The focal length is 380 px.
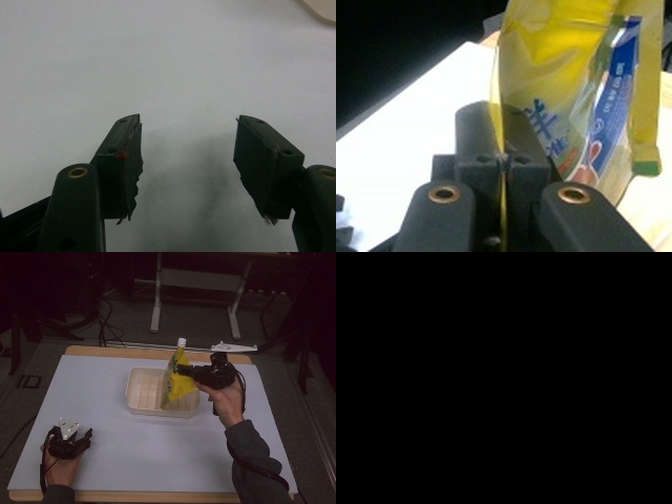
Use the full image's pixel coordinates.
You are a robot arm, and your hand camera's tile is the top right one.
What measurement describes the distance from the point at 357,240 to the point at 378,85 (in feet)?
3.002

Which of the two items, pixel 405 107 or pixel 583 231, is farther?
pixel 405 107

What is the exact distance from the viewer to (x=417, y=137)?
20.21 inches

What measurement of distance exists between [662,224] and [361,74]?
3.471ft

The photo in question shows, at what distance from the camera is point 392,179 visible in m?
0.470

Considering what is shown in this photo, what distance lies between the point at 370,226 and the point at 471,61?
0.992 feet

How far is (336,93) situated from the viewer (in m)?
1.153

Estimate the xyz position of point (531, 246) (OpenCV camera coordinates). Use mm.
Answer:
(5, 25, 83)

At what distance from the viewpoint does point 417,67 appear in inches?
52.40

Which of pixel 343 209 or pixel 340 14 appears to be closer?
pixel 343 209

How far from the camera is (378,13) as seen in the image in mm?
1148

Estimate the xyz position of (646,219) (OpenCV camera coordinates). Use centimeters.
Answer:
(12.5, 8.3, 36.3)

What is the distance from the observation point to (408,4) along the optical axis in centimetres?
121.2

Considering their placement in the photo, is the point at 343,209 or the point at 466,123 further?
the point at 343,209

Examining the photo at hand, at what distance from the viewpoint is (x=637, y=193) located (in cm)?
38.3

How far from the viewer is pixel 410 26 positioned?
4.093 ft

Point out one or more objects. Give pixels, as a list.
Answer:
- pouch (576, 65)

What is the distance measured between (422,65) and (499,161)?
131.6 cm
